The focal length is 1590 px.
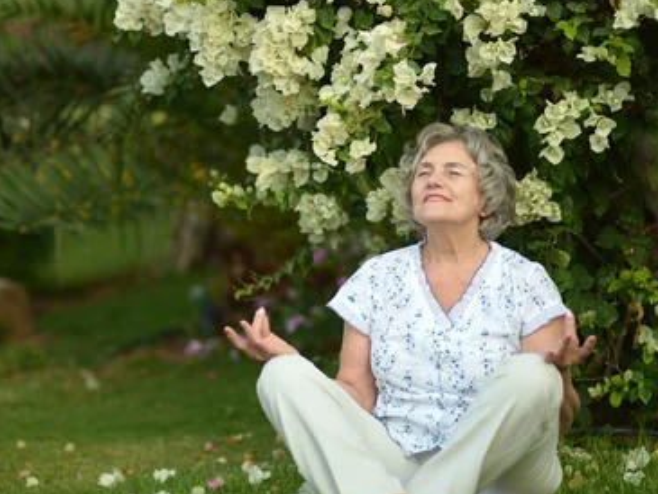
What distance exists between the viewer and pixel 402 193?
4.79 m

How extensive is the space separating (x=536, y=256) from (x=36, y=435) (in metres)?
2.66

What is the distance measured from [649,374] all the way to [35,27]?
168 inches

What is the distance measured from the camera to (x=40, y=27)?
8299 millimetres

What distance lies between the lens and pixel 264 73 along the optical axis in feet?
16.5

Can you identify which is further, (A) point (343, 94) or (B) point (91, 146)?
(B) point (91, 146)

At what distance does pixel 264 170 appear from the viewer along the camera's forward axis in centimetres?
519

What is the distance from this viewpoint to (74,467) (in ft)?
19.8

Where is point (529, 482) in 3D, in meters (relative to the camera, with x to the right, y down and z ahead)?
(0.55, 0.65, 4.37)

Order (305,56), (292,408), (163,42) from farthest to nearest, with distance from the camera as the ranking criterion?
1. (163,42)
2. (305,56)
3. (292,408)

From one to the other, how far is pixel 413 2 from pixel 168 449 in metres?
2.39

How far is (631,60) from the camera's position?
5.00m

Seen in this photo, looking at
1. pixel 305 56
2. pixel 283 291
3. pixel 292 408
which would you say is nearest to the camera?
pixel 292 408

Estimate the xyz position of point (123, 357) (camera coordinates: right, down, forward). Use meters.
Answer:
(-1.19, 0.64, 9.23)

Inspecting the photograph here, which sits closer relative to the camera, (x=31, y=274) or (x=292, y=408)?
(x=292, y=408)

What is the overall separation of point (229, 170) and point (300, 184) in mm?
2976

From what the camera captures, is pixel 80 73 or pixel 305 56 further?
pixel 80 73

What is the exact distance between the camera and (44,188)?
8009mm

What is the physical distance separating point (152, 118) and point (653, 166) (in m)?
3.99

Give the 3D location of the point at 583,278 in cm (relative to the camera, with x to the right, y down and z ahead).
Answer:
(85, 11, 531)

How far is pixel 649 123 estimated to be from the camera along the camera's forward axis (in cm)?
505

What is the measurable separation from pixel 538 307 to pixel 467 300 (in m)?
0.20

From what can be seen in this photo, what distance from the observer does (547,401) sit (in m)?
4.06
